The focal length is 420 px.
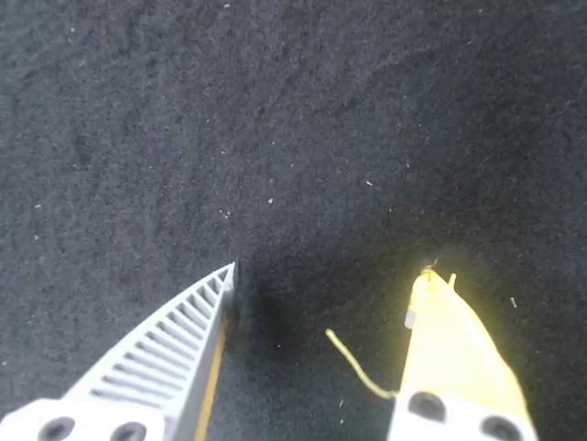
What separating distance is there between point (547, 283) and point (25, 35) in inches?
7.70

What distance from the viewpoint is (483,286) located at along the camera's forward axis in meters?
0.13

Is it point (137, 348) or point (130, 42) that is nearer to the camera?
point (137, 348)

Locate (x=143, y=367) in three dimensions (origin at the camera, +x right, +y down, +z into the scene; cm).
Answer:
(-3.1, 3.4, 9.3)

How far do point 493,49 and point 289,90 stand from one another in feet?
0.23

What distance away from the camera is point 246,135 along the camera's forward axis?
0.14m

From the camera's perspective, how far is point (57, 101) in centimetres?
14.6

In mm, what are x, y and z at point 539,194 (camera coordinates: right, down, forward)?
(82, -7, 135)

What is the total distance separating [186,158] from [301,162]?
39mm

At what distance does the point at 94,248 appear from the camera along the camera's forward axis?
14.1 centimetres

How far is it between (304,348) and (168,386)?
5.6cm

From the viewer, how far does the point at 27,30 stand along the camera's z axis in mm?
148

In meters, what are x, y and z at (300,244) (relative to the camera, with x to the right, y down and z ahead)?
(0.005, 0.010, 0.137)

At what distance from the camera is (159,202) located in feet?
0.46

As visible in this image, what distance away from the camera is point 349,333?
134 mm

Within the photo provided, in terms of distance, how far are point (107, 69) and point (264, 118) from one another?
0.06 metres

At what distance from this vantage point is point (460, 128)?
138mm

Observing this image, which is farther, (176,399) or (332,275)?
(332,275)

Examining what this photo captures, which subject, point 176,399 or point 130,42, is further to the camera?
point 130,42

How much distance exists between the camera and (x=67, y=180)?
0.14 meters

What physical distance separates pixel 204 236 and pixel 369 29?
8.9 cm
